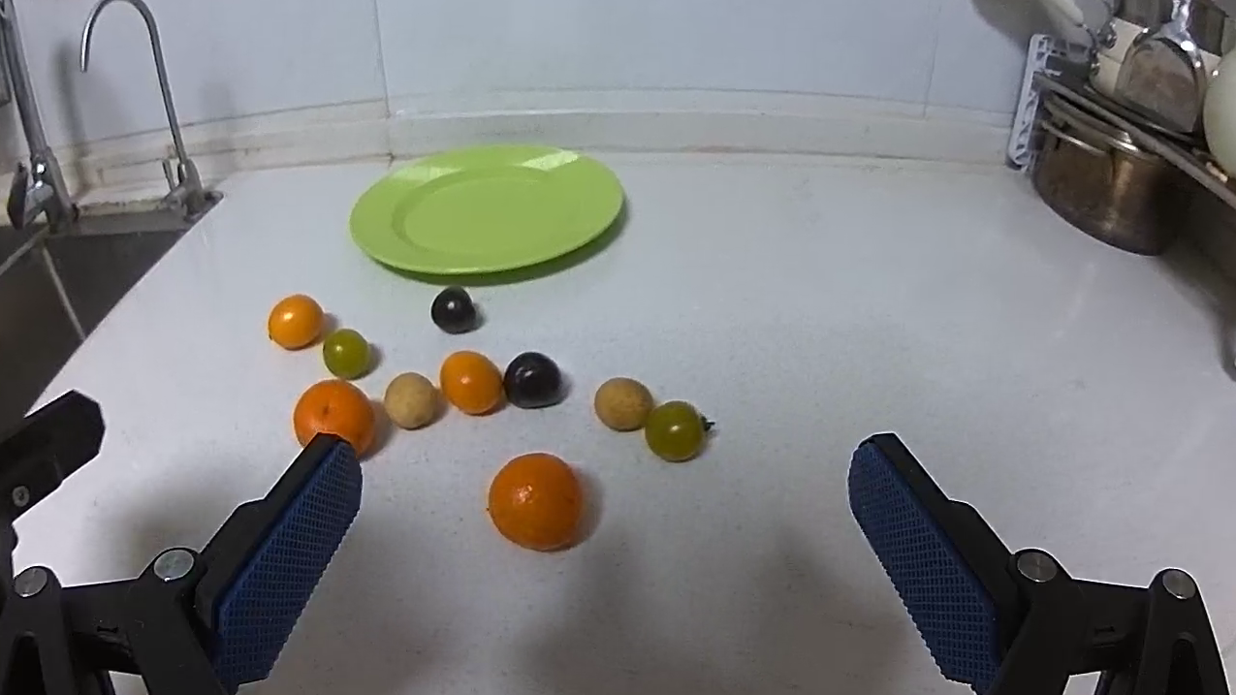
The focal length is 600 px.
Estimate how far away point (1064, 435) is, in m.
0.259
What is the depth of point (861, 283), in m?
0.397
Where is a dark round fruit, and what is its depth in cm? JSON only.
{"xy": [534, 382], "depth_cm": 29.2}
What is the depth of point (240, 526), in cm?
7.3
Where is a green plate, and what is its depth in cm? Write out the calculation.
Position in the image: (491, 207)
Edge pixels: (351, 231), (621, 188)
Size in the image = sqrt((621 - 351)^2 + (231 - 188)^2) = 273 px
Real size: about 21.8 cm
Depth = focal length * real size / size in the image = 600 * 21.8 / 273 = 47.9 cm
